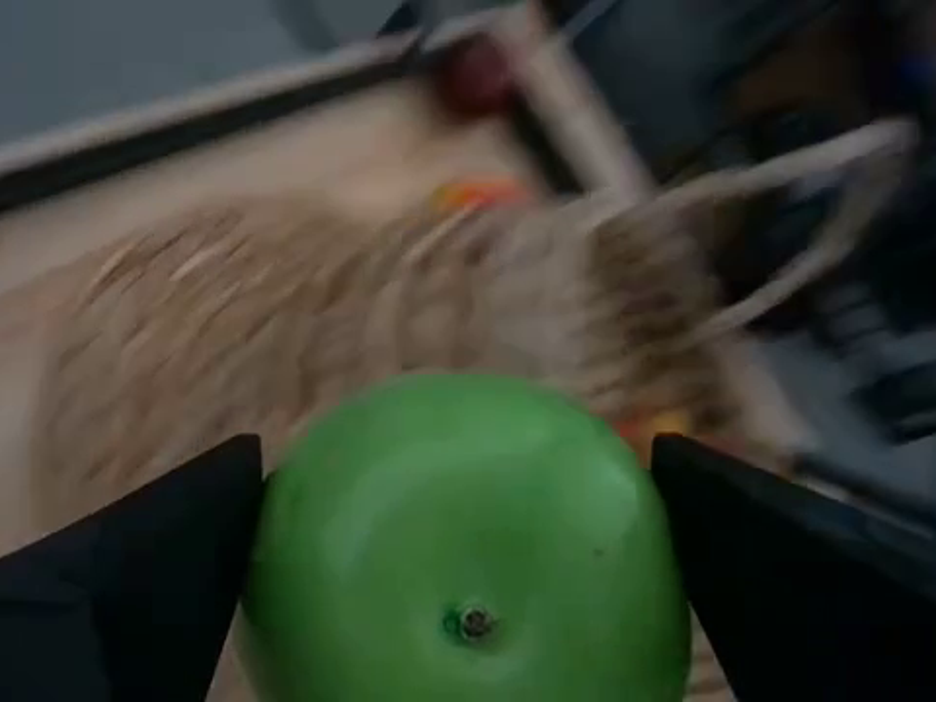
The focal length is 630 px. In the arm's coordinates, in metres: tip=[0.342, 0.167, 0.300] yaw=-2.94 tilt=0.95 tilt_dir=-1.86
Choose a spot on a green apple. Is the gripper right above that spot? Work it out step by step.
Green apple: at (465, 574)
Going straight down, the gripper lands at: (465, 468)
Gap right in the image ≈ -0.013 m
Gap up in the image ≈ -0.021 m
Image right, in the arm's axes = (cos(yaw), sin(yaw)) = (cos(-2.94), sin(-2.94)) = (-0.980, -0.200)
Image up, in the arm's axes = (-sin(yaw), cos(yaw)) = (0.200, -0.980)
Move = gap right × image right + gap up × image up = -0.013 × (-0.980, -0.200) + (-0.021) × (0.200, -0.980) = (0.009, 0.023) m
Target = tip + move = (0.342, 0.167) + (0.009, 0.023) = (0.351, 0.190) m
Distance to move = √(0.009² + 0.023²) = 0.025 m
Lined up (within 0.02 m)? 0.025 ≥ 0.02, so no
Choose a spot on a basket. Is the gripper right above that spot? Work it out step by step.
Basket: at (266, 303)
Going straight down, the gripper lands at: (465, 468)
Gap right in the image ≈ 0.058 m, after correcting for the viewing angle (in raw pixels, the point is left of the landing spot)
Gap up in the image ≈ 0.196 m
Image right, in the arm's axes = (cos(yaw), sin(yaw)) = (cos(-2.94), sin(-2.94)) = (-0.980, -0.200)
Image up, in the arm's axes = (-sin(yaw), cos(yaw)) = (0.200, -0.980)
Move = gap right × image right + gap up × image up = 0.058 × (-0.980, -0.200) + 0.196 × (0.200, -0.980) = (-0.018, -0.204) m
Target = tip + move = (0.342, 0.167) + (-0.018, -0.204) = (0.324, -0.037) m
Distance to move = √((-0.018)² + (-0.204)²) = 0.205 m
Lined up (within 0.02 m)? 0.205 ≥ 0.02, so no
